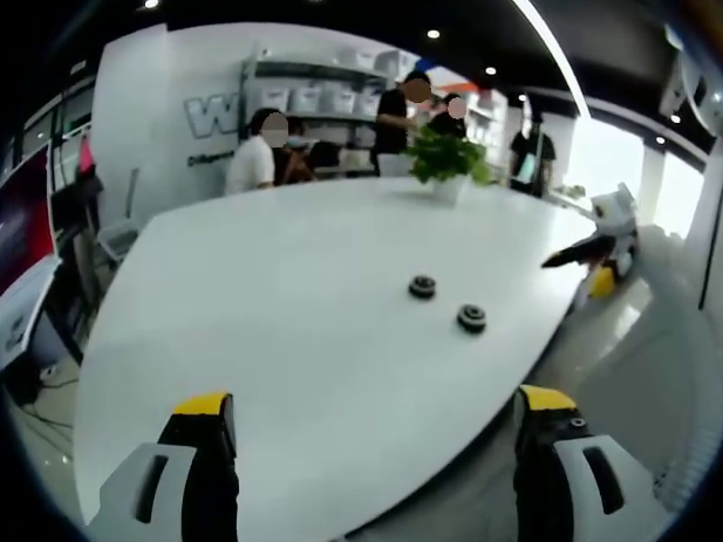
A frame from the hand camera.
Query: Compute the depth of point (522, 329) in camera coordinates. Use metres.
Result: Point (522, 329) appears at a camera distance of 0.298 metres.
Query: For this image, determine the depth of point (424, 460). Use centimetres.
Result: Point (424, 460) has a depth from the camera of 15.7 centimetres.
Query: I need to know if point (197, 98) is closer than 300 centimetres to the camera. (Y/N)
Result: Y.
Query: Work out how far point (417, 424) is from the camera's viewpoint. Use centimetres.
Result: The estimated depth of point (417, 424) from the camera is 18.9 centimetres.
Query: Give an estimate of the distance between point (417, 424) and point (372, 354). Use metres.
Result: Point (417, 424) and point (372, 354) sit about 0.097 metres from each other.
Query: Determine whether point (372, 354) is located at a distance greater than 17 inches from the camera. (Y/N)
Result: N.
